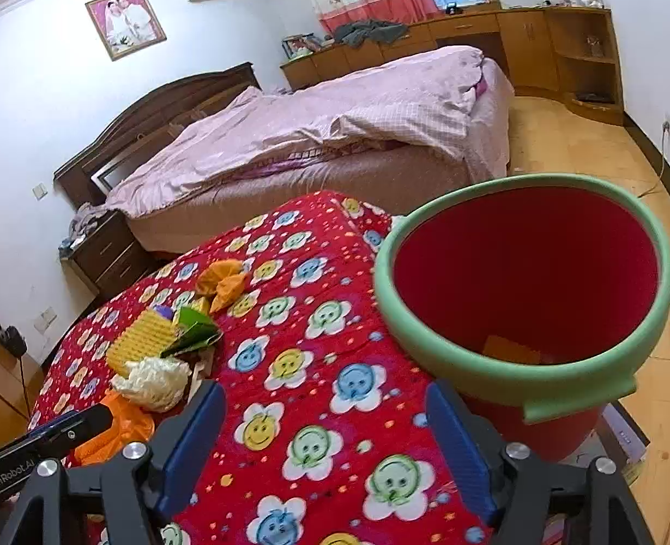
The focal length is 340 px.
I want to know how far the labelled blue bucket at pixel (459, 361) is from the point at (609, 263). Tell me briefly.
I can't spot any labelled blue bucket.
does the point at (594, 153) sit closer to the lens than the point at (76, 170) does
yes
